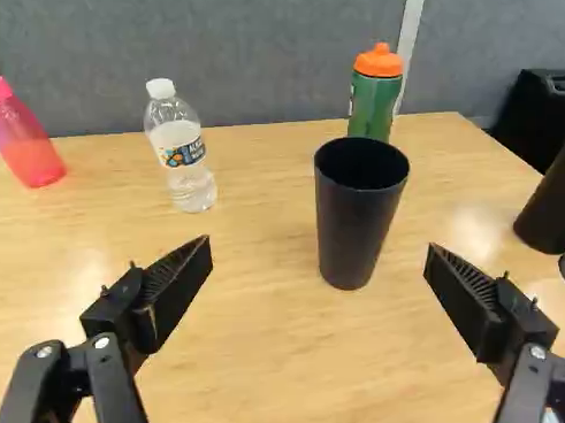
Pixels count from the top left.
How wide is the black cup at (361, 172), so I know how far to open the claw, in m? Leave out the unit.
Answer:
0.070
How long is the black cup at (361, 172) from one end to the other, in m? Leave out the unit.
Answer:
0.169
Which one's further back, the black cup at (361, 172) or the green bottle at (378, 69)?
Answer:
green bottle
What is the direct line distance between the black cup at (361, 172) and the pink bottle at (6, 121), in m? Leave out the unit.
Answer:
0.510
